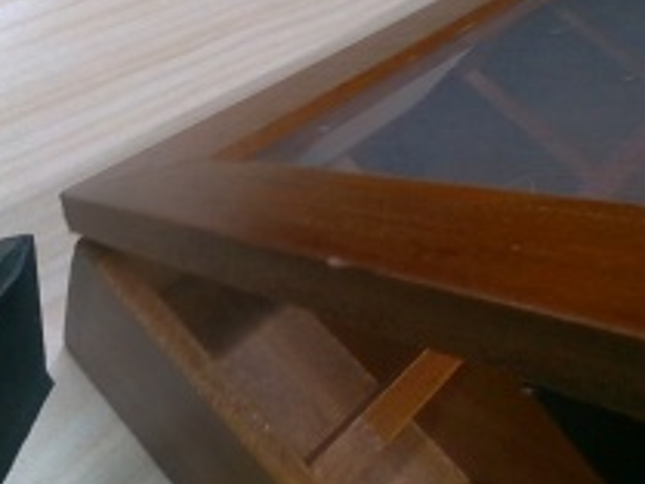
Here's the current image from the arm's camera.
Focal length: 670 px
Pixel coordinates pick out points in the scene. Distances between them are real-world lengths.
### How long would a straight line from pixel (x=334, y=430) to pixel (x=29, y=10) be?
0.180 m

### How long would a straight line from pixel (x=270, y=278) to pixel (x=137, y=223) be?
0.033 m

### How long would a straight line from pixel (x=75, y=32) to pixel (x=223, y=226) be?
0.173 m

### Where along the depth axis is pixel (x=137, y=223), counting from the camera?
0.111 m

